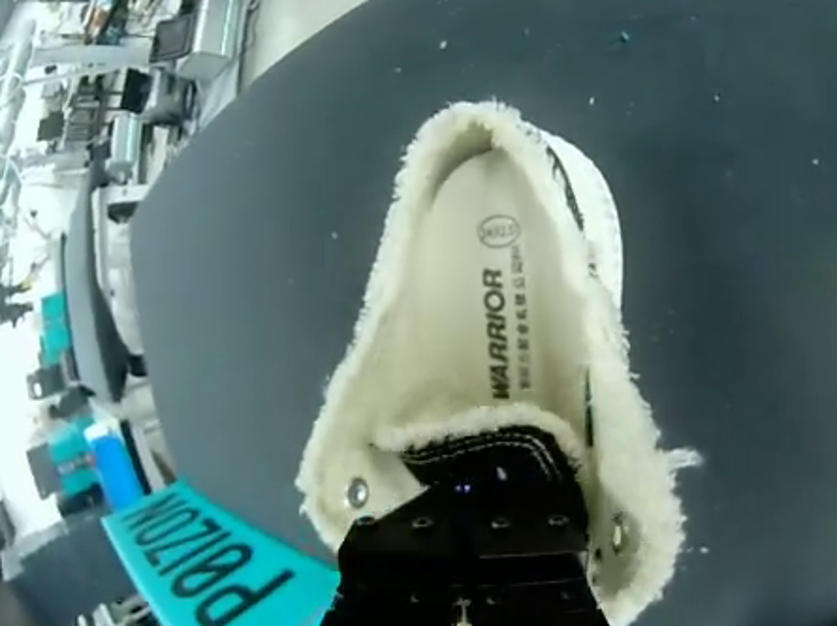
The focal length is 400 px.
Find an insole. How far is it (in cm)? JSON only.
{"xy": [484, 329], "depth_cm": 13.7}
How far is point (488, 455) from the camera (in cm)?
11.1
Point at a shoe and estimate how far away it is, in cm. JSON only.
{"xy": [463, 266], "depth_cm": 13.9}
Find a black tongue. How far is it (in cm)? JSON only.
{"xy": [527, 453], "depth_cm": 10.9}
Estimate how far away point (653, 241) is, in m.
0.136
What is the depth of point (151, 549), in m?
0.295
